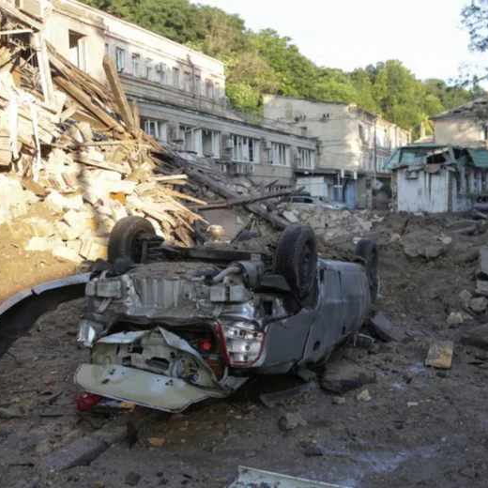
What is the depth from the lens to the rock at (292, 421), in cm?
541.4
